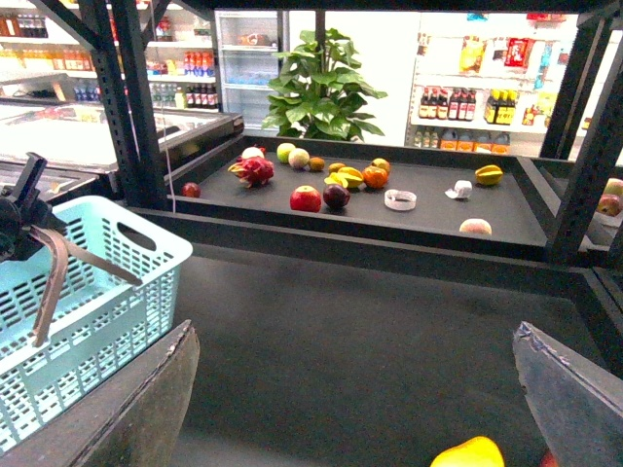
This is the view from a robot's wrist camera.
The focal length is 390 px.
how much deeper in the frame is the surface at (255, 165) than the surface at (69, 340)
Give it in mm. Format: JSON
Answer: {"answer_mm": 833}
Say whether the surface at (23, 212) is located less than 300 mm from the camera that shot this. Format: JSON
Answer: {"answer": false}
In this picture, how far from the camera is the surface at (219, 132)? Give it in mm. Format: JSON
Answer: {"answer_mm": 1519}
